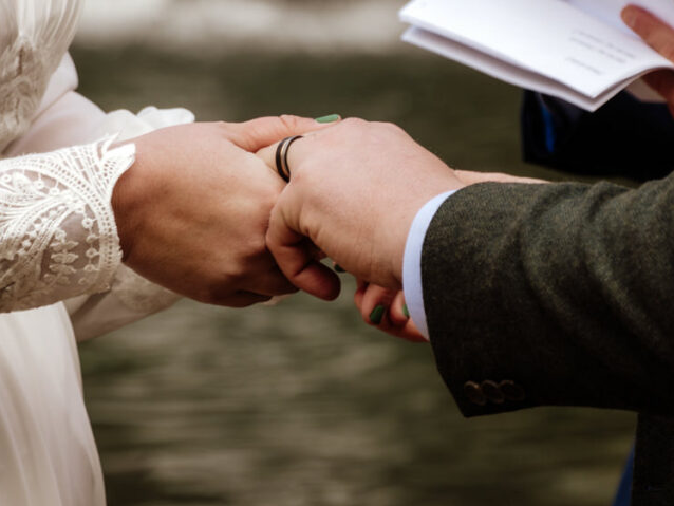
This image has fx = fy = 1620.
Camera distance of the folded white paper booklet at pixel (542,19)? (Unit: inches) 44.4 inches
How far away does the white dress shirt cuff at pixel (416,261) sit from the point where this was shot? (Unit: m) 0.865 metres
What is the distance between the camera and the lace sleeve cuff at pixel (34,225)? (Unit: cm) 91.1 centimetres
